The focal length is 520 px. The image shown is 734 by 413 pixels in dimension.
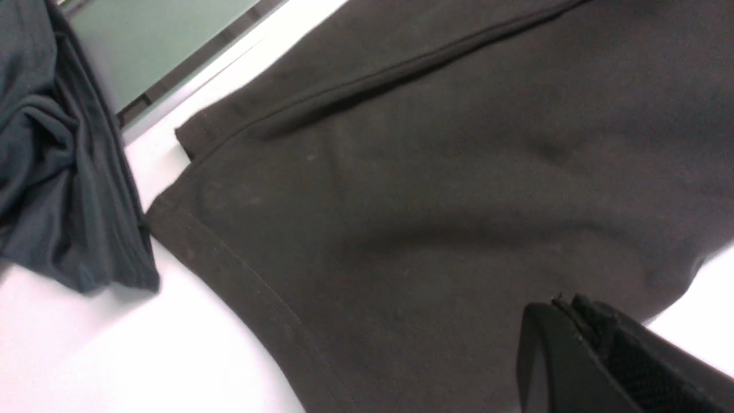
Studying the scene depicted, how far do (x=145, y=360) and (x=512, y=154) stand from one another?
0.232m

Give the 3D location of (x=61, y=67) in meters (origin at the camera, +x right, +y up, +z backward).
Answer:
(-0.179, 0.085, -0.304)

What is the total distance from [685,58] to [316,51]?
20.2 cm

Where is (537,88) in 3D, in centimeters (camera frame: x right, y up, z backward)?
(9.3, 6.8, -28.5)

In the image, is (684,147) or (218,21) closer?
(684,147)

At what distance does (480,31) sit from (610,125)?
87 mm

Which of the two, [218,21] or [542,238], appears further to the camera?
[218,21]

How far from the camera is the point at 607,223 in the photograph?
0.886 ft

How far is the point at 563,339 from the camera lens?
99 mm

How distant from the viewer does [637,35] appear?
0.281 metres

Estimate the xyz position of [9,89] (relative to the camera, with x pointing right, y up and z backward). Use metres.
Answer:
(-0.196, 0.067, -0.282)

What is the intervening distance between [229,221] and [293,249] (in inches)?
1.64

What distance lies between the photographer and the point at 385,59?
0.977 feet

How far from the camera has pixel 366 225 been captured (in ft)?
0.944

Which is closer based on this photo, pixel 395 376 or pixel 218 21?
pixel 395 376

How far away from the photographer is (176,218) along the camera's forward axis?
0.301 m

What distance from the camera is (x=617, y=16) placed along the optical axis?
11.15 inches

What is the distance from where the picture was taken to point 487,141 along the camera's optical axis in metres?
0.285

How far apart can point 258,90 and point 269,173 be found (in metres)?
0.051

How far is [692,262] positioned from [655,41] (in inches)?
4.70

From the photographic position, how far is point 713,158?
26.9cm
